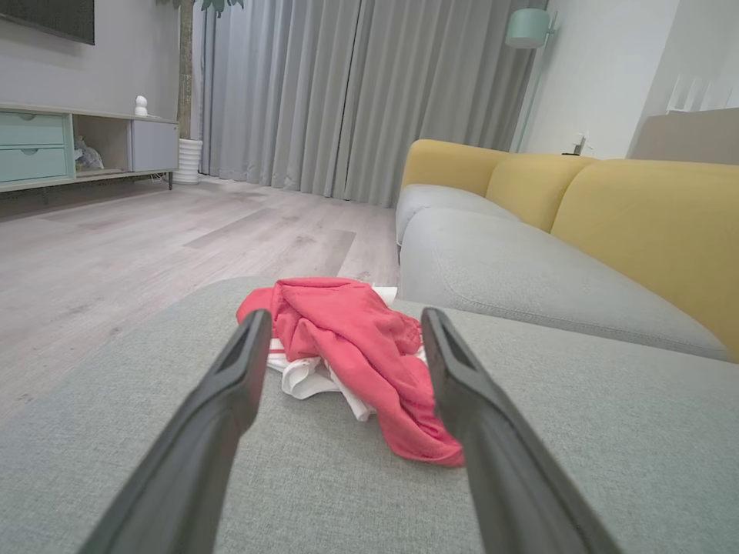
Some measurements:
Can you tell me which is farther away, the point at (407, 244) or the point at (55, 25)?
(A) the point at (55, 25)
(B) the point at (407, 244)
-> A
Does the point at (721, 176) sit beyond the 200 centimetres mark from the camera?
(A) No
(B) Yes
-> A
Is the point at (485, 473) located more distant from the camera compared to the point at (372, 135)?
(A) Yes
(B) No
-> B
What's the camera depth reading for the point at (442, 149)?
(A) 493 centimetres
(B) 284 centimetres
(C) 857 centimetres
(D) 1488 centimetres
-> B
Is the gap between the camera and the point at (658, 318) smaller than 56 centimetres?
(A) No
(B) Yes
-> A
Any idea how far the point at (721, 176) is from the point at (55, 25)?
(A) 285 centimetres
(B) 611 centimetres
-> A
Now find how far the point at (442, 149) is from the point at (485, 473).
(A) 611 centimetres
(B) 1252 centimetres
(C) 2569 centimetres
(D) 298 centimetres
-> D
